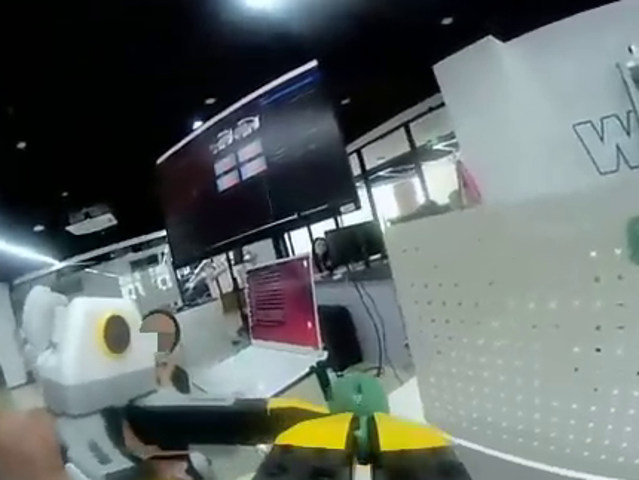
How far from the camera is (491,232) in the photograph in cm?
31.0

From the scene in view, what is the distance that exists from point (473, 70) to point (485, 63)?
0.473 feet

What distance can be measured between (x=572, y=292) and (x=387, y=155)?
4.62 meters

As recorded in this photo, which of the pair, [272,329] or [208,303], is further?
[208,303]

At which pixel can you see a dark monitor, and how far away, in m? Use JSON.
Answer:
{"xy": [256, 170], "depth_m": 0.713}

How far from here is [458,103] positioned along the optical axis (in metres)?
2.59

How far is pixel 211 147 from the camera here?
77.1 centimetres

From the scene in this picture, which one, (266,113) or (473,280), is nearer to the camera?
(473,280)

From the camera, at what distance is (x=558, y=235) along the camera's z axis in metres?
0.24

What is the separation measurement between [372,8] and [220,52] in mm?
1187

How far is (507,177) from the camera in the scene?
235.7cm

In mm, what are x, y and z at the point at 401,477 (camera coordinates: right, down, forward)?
(18, 56, 57)

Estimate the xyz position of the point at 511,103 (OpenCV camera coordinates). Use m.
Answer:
(1.614, -1.242, 2.177)

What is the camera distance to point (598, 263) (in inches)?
8.13

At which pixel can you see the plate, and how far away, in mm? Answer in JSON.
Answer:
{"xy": [607, 335], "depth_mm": 200}

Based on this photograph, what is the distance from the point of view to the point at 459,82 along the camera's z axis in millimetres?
2517

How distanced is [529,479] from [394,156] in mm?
4560

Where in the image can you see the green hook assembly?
(358, 391)

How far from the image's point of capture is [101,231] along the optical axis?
4.99 metres
